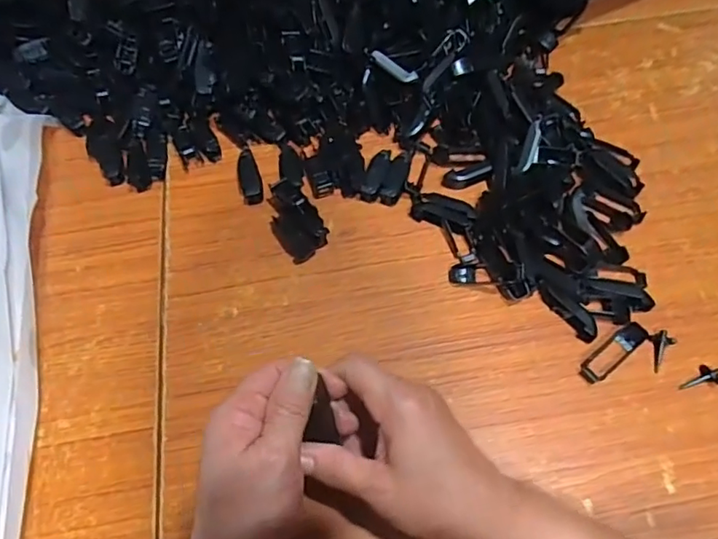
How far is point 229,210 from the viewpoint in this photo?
47.2 cm

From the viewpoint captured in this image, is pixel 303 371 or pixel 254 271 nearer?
pixel 303 371

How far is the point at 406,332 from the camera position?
0.415m

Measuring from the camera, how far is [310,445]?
0.313 m

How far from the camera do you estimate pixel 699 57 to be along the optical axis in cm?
52.9

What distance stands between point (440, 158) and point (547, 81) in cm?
13.5

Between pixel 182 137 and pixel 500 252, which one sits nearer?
pixel 500 252

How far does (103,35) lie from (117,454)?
0.375 m

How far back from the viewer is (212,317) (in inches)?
16.68

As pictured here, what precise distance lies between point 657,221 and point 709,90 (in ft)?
0.529

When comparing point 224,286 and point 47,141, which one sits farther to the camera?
point 47,141

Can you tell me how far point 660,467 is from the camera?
1.176 ft

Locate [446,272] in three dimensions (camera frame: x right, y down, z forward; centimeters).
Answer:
(7.0, 0.3, 43.5)

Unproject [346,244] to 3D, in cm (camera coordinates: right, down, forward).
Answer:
(-1.1, -2.1, 45.2)

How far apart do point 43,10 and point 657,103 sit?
582mm

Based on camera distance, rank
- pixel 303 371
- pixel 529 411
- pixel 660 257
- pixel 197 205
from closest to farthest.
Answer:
1. pixel 303 371
2. pixel 529 411
3. pixel 660 257
4. pixel 197 205

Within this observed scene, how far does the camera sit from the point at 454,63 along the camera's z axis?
488 millimetres

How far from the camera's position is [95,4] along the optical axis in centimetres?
50.9

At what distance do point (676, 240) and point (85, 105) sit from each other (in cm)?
53.4

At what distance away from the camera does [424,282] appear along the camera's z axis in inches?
17.09

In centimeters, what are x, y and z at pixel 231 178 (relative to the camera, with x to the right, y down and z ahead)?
(-11.5, -8.2, 48.8)

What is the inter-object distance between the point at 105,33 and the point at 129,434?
36.3cm

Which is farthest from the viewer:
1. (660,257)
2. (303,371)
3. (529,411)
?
(660,257)
